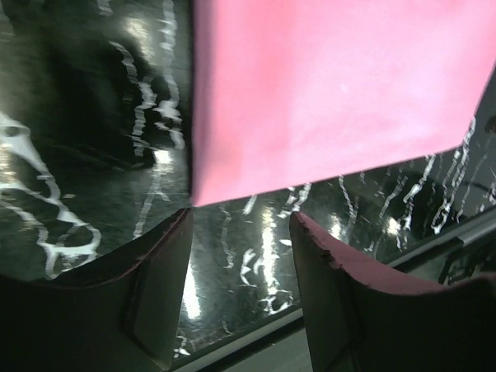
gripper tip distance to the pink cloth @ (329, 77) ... 9cm
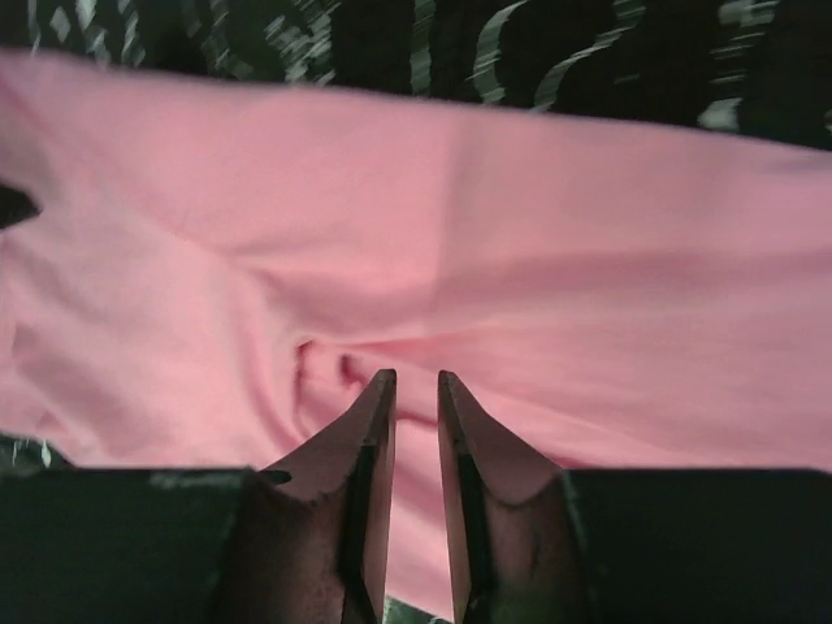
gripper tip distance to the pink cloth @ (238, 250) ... 11cm
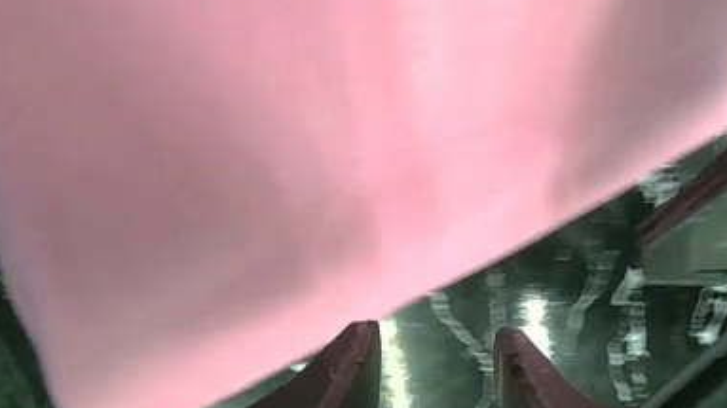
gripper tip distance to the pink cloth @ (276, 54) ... 7cm
